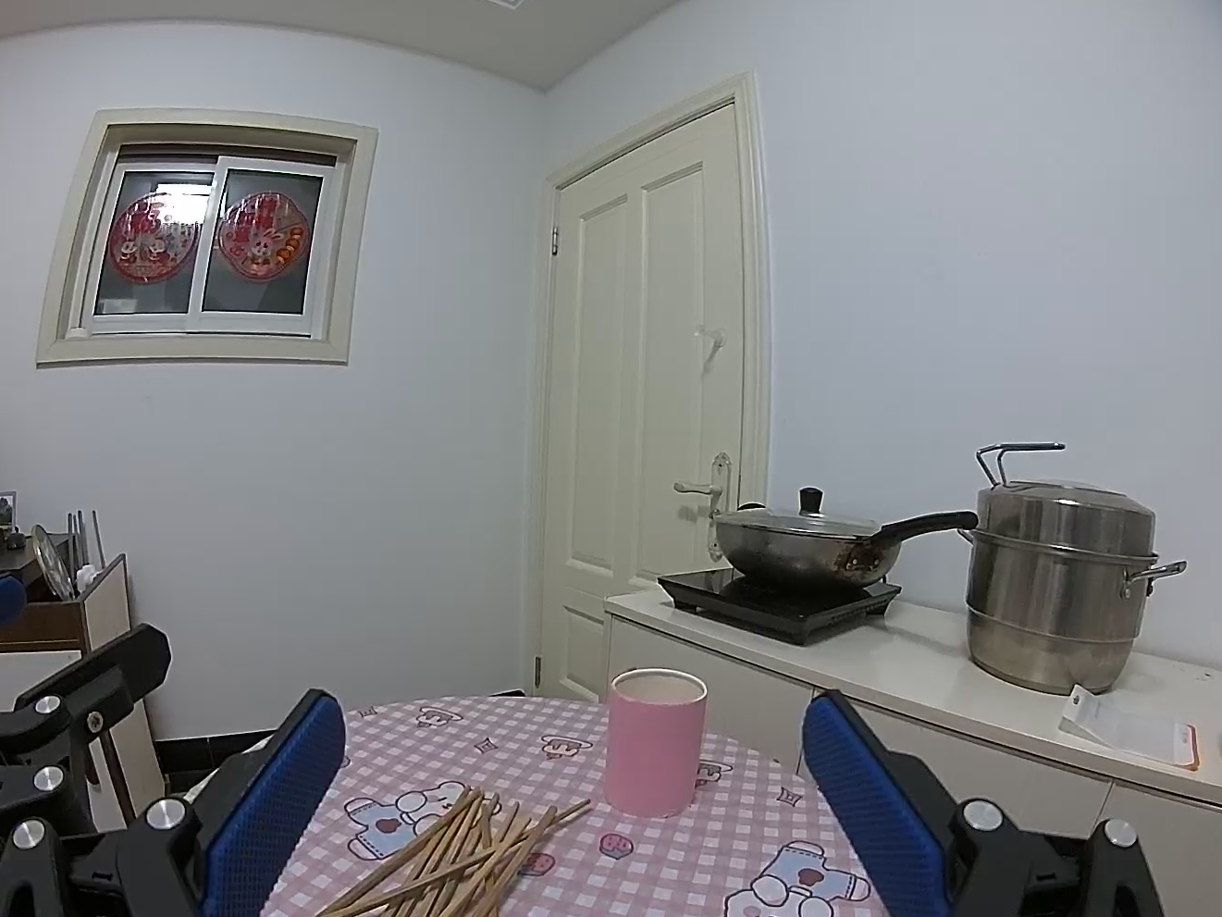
- Grasp planning: width of the cup, in m? Round it. Use a full sentence.
- The cup is approximately 0.08 m in width.
- Please identify which of the chopsticks and the cup is nearest the camera. Use a full sentence.
- The chopsticks and the cup differ in depth, and the closer of them is the chopsticks.
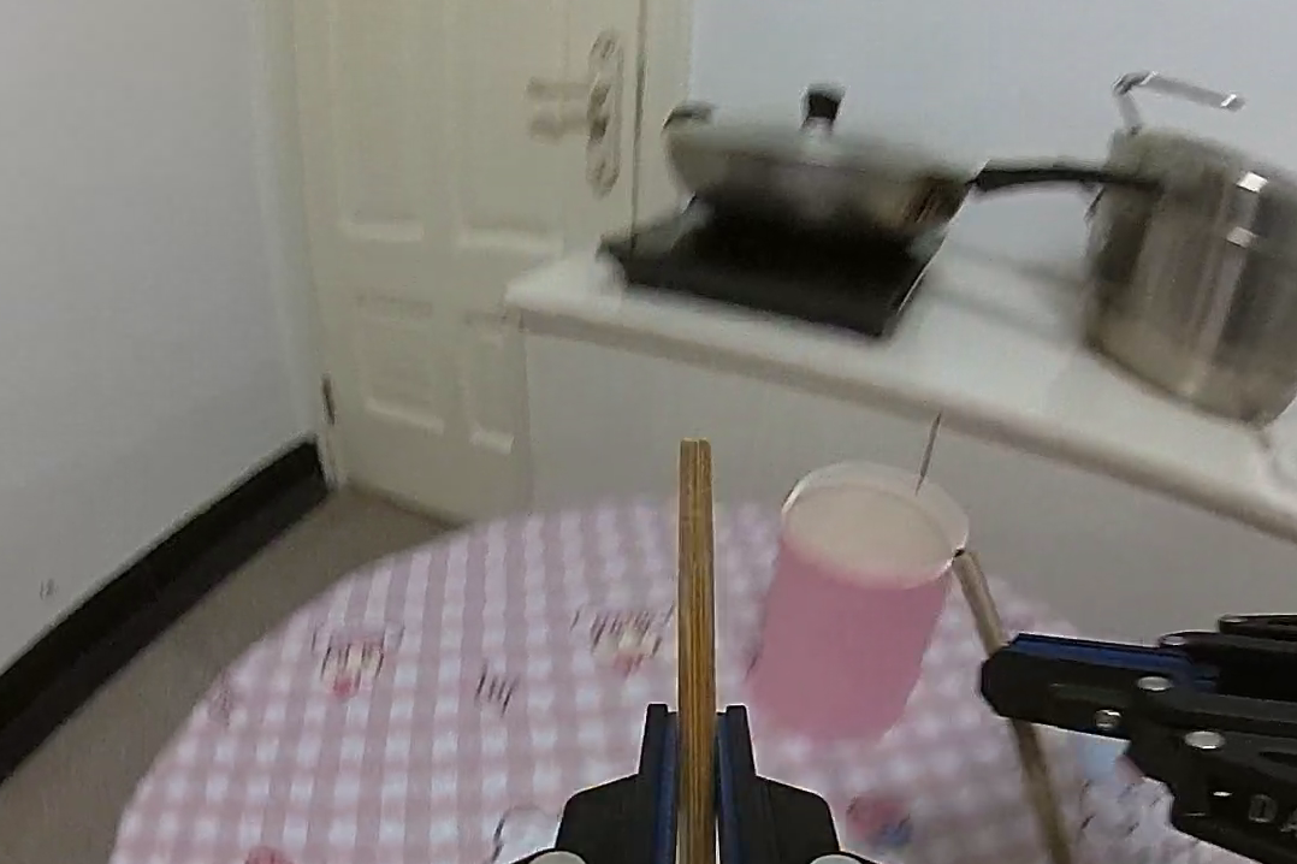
- Grasp planning: width of the pink cup, in m? Round it. Use a full sentence.
- The pink cup is approximately 0.08 m in width.
- Please identify which of the white counter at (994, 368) and the white door is nearest the camera. Use a full sentence.
- The white counter and the white door differ in depth, and the closer of them is the white counter.
